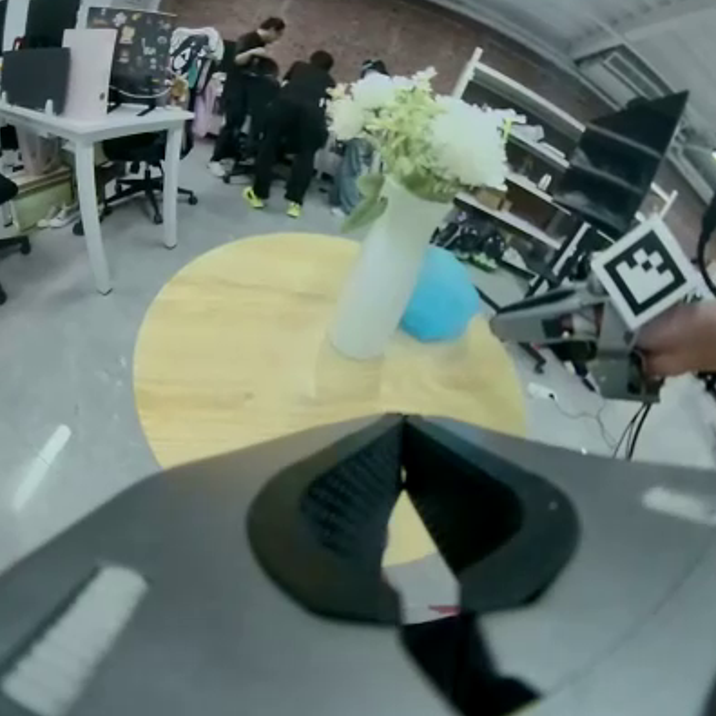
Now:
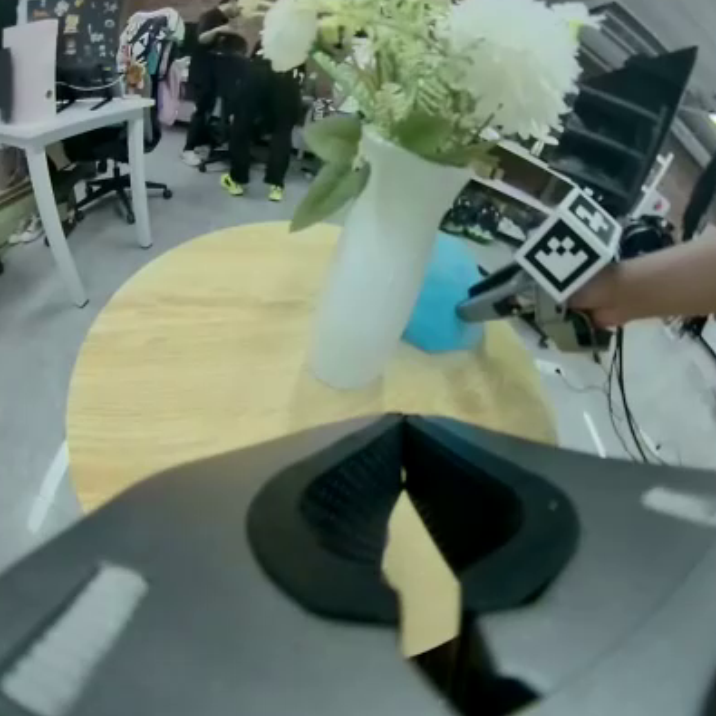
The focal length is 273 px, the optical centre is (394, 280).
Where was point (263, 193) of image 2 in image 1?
[282, 208]
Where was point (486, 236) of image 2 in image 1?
[491, 264]
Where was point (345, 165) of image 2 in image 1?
[375, 195]
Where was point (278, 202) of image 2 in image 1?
[295, 218]
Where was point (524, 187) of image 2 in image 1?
[531, 219]
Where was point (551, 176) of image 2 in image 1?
[557, 210]
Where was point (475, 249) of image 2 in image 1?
[479, 275]
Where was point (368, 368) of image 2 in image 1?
[374, 341]
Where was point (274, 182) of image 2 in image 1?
[294, 199]
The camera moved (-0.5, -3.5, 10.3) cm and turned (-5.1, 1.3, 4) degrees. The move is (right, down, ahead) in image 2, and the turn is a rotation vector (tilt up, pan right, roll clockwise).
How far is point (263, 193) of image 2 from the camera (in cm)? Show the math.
Same point in image 1: (282, 208)
Lens distortion: too large to triangulate
Depth by eye ≈ 201.5 cm
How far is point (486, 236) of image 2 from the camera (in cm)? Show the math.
Same point in image 1: (491, 264)
Lens distortion: small
Corrected for the turn = (491, 264) rotated by (5.1, -1.3, -4) degrees = (483, 233)
Shift in x = 483 - 486 = -3 px, too small to triangulate
Depth by eye ≈ 281.3 cm
